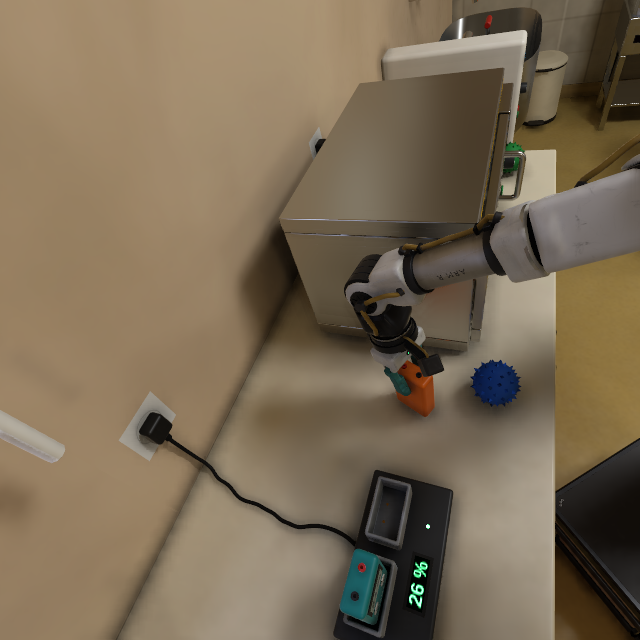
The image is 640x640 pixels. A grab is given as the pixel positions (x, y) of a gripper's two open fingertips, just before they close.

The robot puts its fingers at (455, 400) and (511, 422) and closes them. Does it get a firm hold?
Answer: No

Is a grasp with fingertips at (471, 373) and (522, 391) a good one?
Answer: Yes

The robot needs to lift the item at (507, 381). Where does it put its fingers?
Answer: [[466, 376], [526, 389]]

